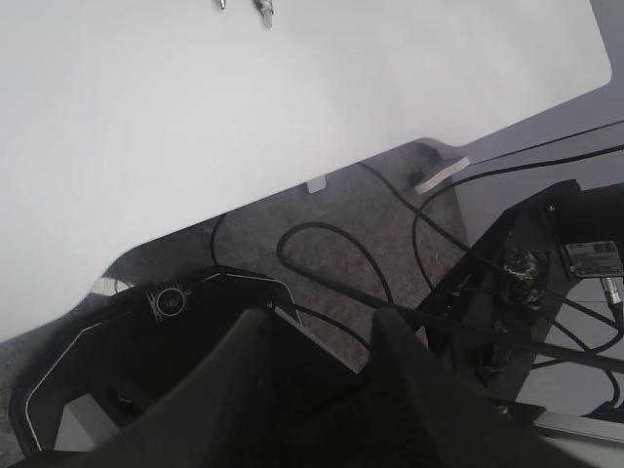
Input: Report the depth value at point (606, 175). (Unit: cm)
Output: ~113.2 cm
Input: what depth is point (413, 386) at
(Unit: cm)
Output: ~8.3 cm
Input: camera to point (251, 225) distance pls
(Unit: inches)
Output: ~44.9 in
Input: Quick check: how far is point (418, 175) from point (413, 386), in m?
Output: ~1.422 m
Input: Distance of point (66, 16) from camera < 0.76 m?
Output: yes
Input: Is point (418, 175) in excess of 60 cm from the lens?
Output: yes
